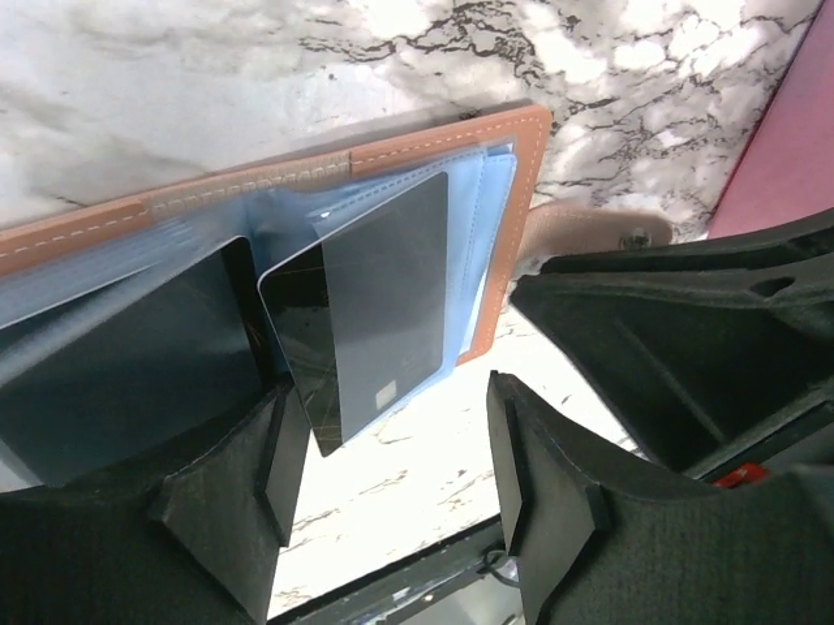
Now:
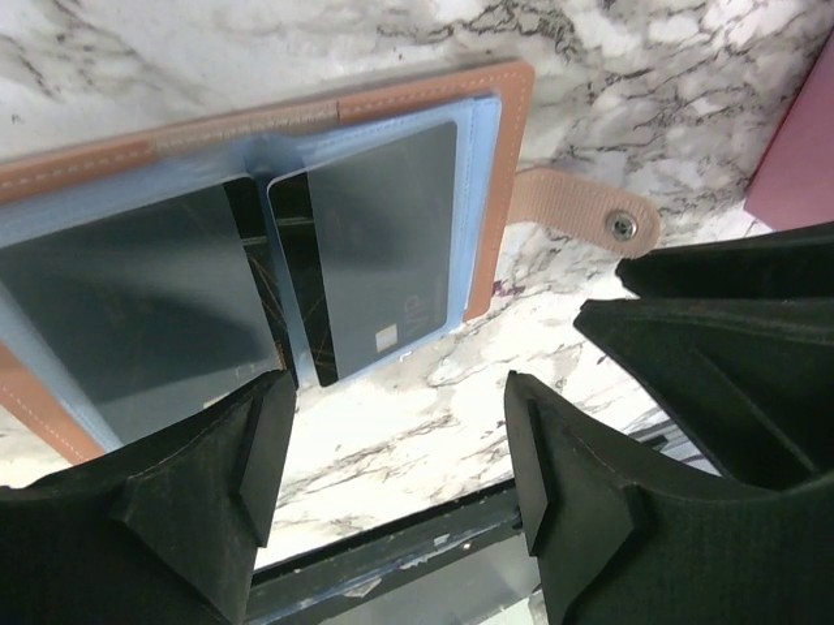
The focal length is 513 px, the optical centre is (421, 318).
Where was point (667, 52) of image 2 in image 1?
[633, 80]
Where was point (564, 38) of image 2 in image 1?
[524, 61]
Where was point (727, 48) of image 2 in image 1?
[693, 78]
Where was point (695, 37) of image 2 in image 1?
[661, 64]
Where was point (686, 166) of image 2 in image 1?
[650, 200]
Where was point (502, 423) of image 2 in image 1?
[463, 470]
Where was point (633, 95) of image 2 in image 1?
[598, 126]
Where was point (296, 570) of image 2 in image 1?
out of view
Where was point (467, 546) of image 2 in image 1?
[429, 597]
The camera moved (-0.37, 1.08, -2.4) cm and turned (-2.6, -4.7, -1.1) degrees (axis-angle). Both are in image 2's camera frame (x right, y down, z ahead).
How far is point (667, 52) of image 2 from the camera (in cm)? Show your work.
Same point in image 1: (633, 80)
Lens distortion: small
Corrected for the turn = (633, 80) rotated by (2.6, 4.7, 1.1) degrees = (695, 46)
Disparity in x = 695 − 667 = 28 px
Pixels from centre = 695 − 421 = 274 px
Depth = (focal length × move right − pixels from centre × move ahead) / disparity = (513 × (-0.37) − 274 × (-2.4)) / 28 = (-189.81 − (-657.6)) / 28 = 467.79 / 28 = 16.7 cm
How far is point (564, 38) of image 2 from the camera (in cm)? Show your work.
Same point in image 1: (524, 61)
Lens distortion: small
Corrected for the turn = (524, 61) rotated by (2.6, 4.7, 1.1) degrees = (577, 28)
Disparity in x = 577 − 564 = 13 px
Pixels from centre = 577 − 421 = 156 px
Depth = (focal length × move right − pixels from centre × move ahead) / disparity = (513 × (-0.37) − 156 × (-2.4)) / 13 = (-189.81 − (-374.4)) / 13 = 184.59 / 13 = 14.2 cm
